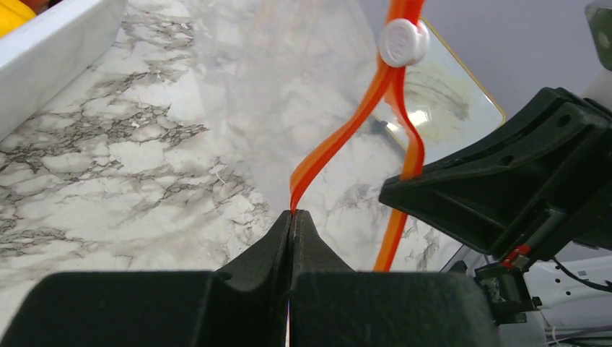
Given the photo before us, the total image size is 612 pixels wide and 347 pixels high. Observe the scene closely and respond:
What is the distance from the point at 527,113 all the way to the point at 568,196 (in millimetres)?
53

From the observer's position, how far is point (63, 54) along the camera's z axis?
0.889 feet

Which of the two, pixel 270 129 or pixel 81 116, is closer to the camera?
pixel 81 116

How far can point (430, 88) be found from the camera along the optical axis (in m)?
0.650

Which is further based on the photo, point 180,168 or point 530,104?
point 180,168

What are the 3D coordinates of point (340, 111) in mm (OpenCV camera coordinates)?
(63, -132, 627)

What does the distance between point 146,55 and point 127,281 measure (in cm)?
47.6

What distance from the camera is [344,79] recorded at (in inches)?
27.03

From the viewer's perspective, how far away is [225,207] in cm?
40.0

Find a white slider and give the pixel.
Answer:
[403,43]

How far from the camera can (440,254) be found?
0.627 meters

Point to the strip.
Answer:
(325, 155)

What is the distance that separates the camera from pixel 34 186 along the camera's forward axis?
29.5 centimetres

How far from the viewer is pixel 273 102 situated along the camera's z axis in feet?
1.732

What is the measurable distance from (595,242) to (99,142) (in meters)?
0.440

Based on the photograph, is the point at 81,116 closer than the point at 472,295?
No

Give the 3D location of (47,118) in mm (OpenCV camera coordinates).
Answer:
(-274, -62, 324)

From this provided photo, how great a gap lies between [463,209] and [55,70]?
0.361 meters

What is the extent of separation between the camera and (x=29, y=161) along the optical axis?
0.301 meters
